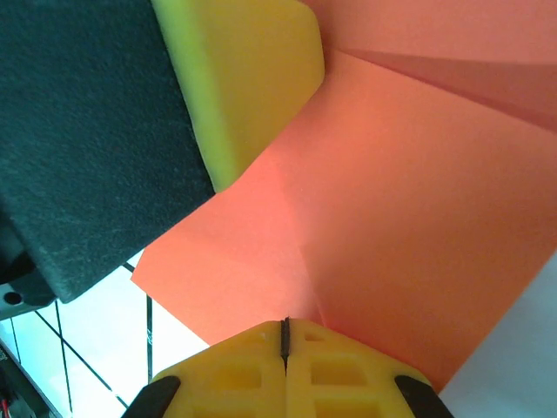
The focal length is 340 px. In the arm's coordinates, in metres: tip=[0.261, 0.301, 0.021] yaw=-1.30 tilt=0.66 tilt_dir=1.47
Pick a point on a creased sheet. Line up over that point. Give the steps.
Creased sheet: pixel (400, 209)
Going straight down, the gripper lands at: (306, 321)
Offset right in the image ≈ 0.026 m
Offset up in the image ≈ 0.037 m
Image right, in the arm's axes = (cos(yaw), sin(yaw)) = (cos(-1.30), sin(-1.30)) = (0.267, -0.964)
Image up, in the arm's axes = (-sin(yaw), cos(yaw)) = (0.964, 0.267)
Move = offset right × image right + offset up × image up = 0.026 × (0.267, -0.964) + 0.037 × (0.964, 0.267) = (0.043, -0.015) m
Target = tip + move = (0.261, 0.301) + (0.043, -0.015) = (0.304, 0.286) m
Length of the move = √(0.043² + (-0.015)²) = 0.046 m
Lined up before moving (within 0.02 m)? 0.046 ≥ 0.02, so no
